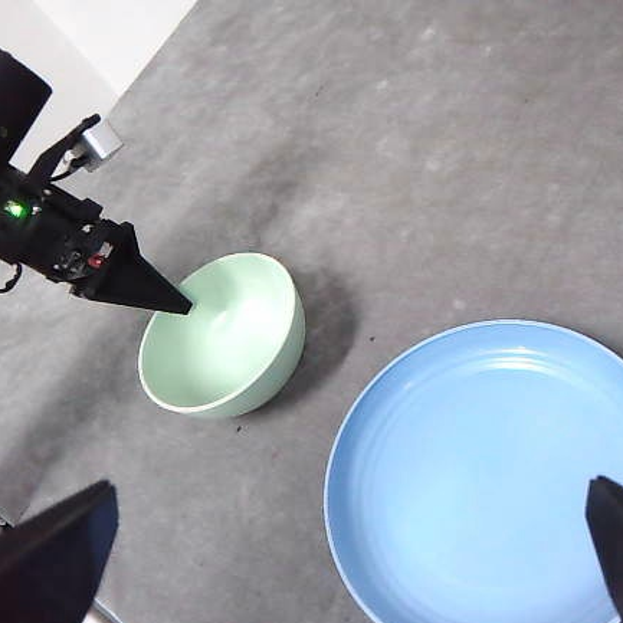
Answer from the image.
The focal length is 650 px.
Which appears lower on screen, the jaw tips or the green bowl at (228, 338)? the jaw tips
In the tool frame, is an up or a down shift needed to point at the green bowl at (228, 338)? down
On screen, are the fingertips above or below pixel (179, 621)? above
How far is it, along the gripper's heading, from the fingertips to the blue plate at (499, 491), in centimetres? ~21.4 cm
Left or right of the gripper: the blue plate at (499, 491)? right
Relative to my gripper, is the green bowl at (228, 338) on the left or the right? left
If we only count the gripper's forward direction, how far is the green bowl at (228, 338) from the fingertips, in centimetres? ~39.0 cm
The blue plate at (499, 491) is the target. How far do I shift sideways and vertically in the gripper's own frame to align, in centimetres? right 8.4 cm, down 14.3 cm
